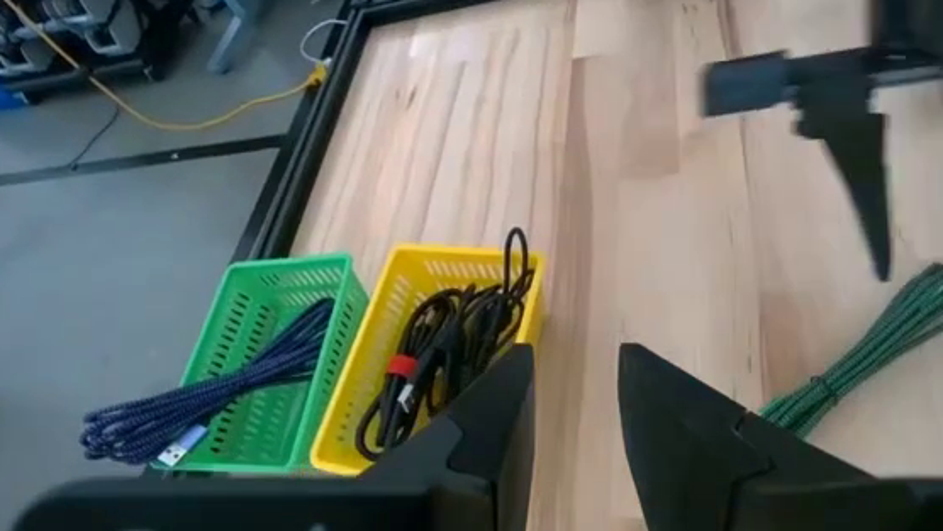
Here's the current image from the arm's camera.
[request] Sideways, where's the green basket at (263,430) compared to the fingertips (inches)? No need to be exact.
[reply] 8in left, more or less.
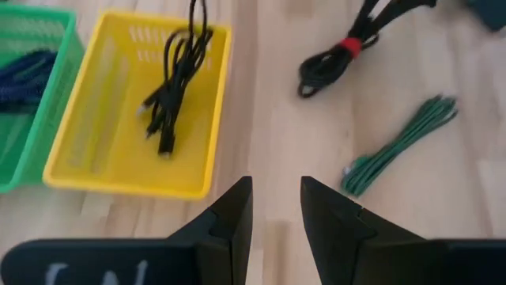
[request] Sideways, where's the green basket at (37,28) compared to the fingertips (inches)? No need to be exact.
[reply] 8in left, more or less.
